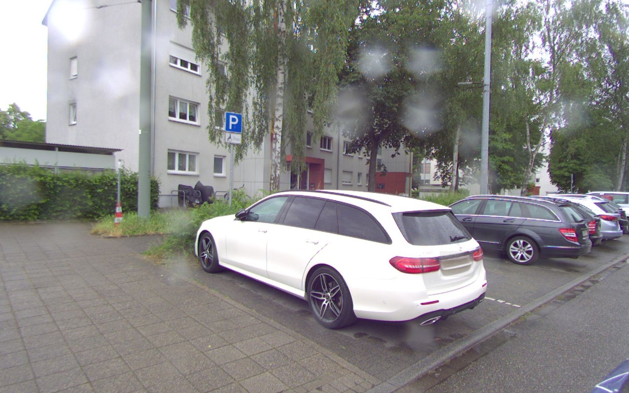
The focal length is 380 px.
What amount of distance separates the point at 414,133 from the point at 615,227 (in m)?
16.9

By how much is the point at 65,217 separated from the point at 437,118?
20166 millimetres

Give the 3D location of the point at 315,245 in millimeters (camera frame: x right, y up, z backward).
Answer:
(5, -549, -4429)

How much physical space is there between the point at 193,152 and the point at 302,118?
801cm

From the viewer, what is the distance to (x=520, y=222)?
8.52 metres

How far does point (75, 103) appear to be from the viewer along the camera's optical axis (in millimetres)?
21979

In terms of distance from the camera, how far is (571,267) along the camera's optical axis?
835 centimetres

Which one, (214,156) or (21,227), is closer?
(21,227)

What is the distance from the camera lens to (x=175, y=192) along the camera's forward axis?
63.7 feet

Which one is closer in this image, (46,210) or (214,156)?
(46,210)

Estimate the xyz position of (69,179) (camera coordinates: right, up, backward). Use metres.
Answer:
(-7.74, 0.53, -11.77)

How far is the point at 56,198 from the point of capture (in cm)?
1153

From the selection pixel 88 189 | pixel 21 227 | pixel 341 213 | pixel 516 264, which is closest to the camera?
pixel 341 213

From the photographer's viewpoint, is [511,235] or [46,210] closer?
[511,235]

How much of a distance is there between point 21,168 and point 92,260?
691cm

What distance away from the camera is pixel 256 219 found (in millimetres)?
5453

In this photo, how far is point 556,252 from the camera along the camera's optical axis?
8101 millimetres

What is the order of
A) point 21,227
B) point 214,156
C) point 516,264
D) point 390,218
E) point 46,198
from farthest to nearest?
point 214,156 > point 46,198 > point 21,227 > point 516,264 > point 390,218

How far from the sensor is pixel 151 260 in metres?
6.72

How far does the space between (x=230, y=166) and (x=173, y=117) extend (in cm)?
458

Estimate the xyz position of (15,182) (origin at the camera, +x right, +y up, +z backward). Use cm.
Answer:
(-870, 38, -1077)

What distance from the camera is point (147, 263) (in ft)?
21.6

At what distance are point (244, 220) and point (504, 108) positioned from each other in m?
17.9
